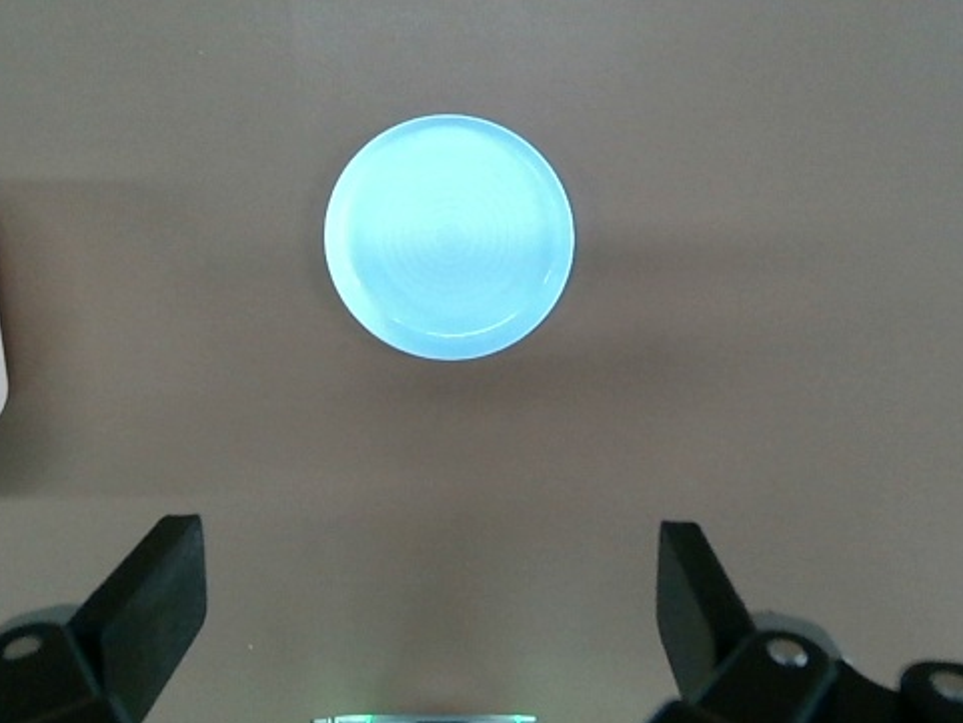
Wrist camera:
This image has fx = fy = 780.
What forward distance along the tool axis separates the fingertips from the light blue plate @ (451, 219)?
About 43.1 cm.

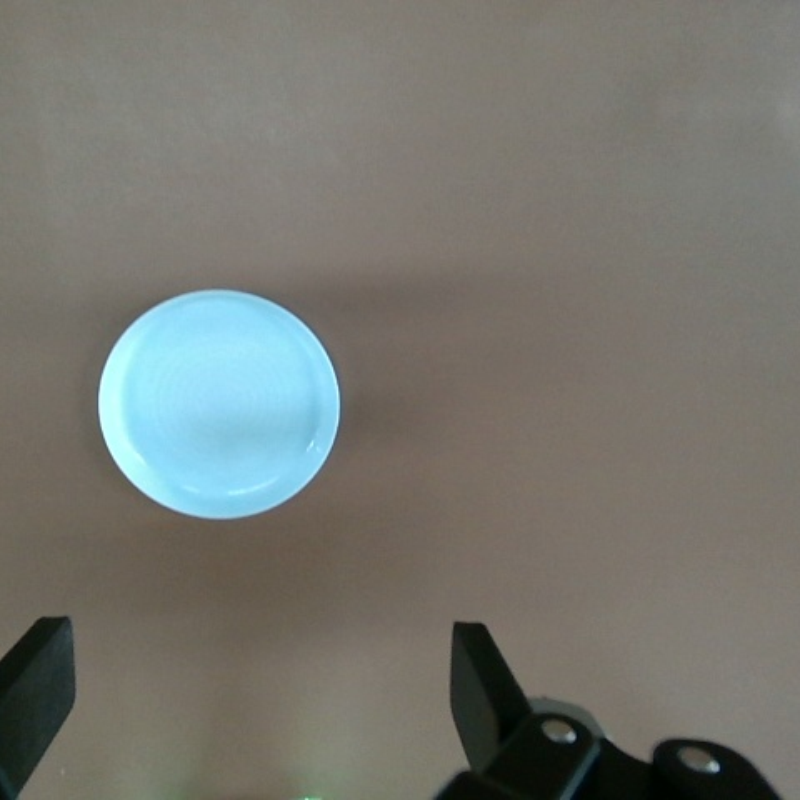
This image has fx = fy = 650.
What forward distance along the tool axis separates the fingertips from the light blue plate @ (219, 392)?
About 35.3 cm.

